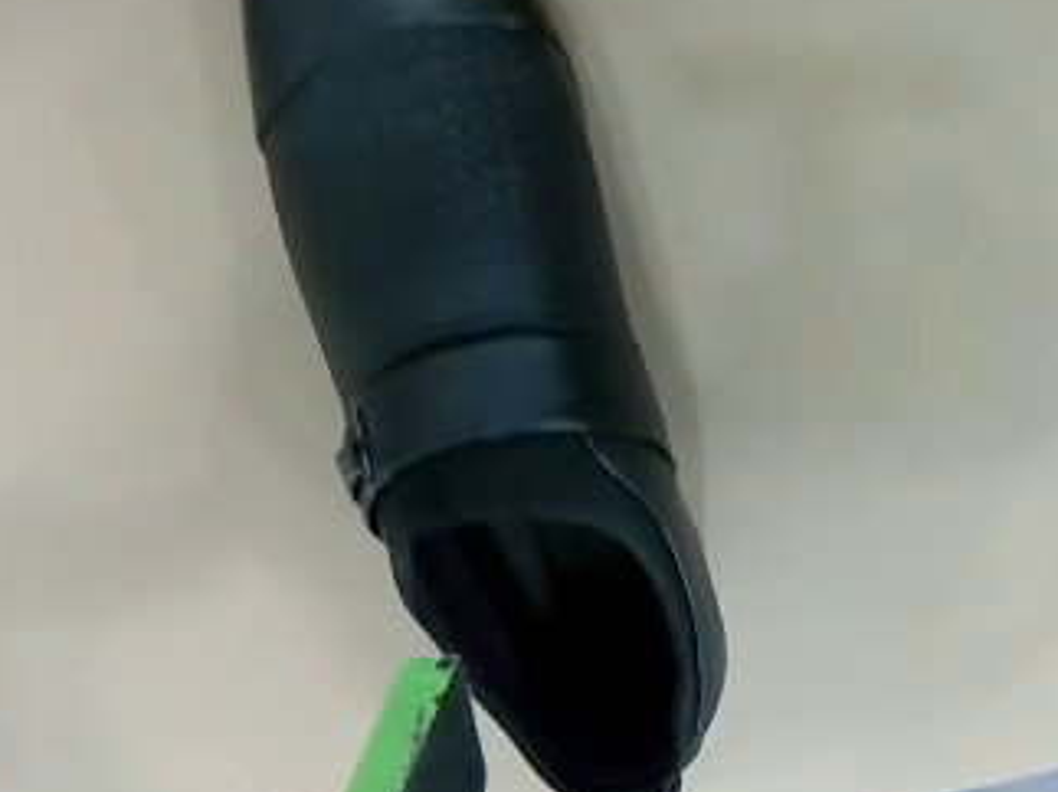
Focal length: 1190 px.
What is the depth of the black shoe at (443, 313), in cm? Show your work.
Actual size ≈ 7.4 cm
Endpoints: (323, 346), (614, 268)
Apparent size = √((614 − 323)² + (346 − 268)²) = 301 px
Depth = focal length × actual size ÷ apparent size = 1190 × 7.4 ÷ 301 = 29.3 cm
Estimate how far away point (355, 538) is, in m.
0.366
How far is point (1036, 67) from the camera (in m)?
0.320
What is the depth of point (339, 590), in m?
0.374
